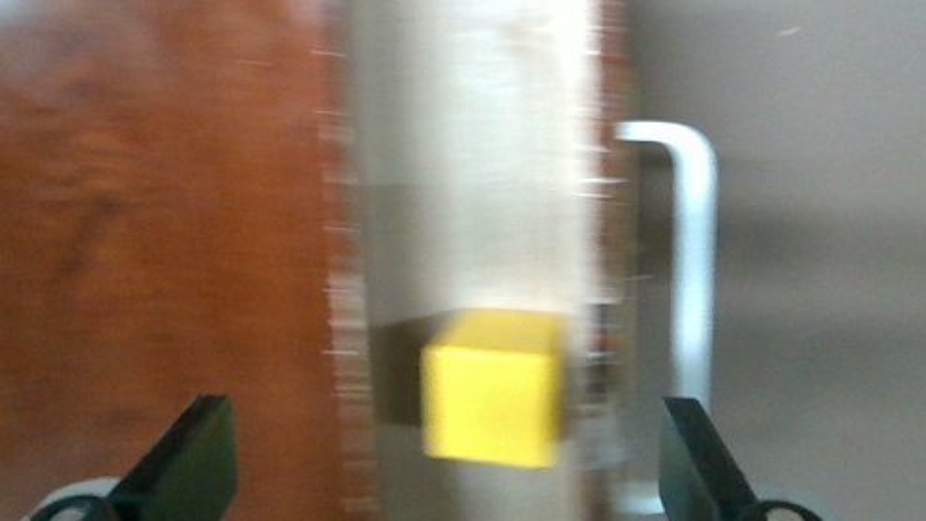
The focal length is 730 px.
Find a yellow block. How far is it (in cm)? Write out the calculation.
Position in the image: (494, 362)
Opposite edges: (487, 461), (494, 311)
Size in pixels = sqrt((494 - 487)^2 + (461 - 311)^2) = 150 px
Actual size ≈ 6.0 cm
Distance from the camera = focal length * actual size / size in pixels = 730 * 6.0 / 150 = 29.2 cm
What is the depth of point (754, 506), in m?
0.11
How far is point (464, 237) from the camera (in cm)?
31.4
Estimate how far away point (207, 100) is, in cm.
26.3
